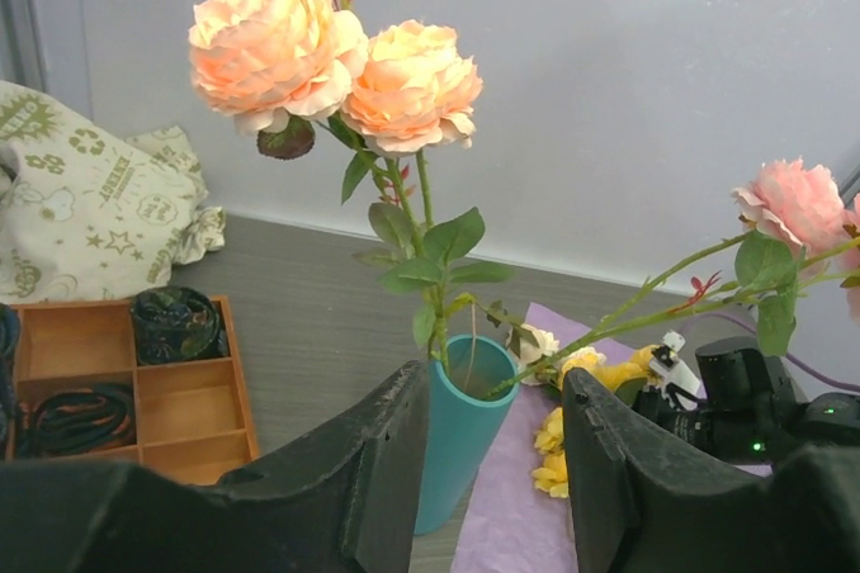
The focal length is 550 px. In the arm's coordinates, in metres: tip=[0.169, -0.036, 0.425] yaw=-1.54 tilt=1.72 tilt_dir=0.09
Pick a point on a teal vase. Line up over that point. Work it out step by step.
Teal vase: pixel (467, 418)
Going straight down, the gripper lands: below the picture
Offset right in the picture ≈ 0.061 m
Offset up in the picture ≈ 0.159 m
Picture right, in the arm's axes = (cos(yaw), sin(yaw)) = (cos(-1.54), sin(-1.54)) = (0.031, -1.000)
Picture up, in the arm's axes = (-sin(yaw), cos(yaw)) = (1.000, 0.031)
Move = offset right · picture right + offset up · picture up = 0.061 · (0.031, -1.000) + 0.159 · (1.000, 0.031) = (0.161, -0.056) m
Goal = tip + move = (0.169, -0.036) + (0.161, -0.056) = (0.330, -0.092) m
Distance to move = √(0.161² + (-0.056)²) = 0.170 m
Lined up before moving (within 0.02 m)? 0.170 ≥ 0.02, so no
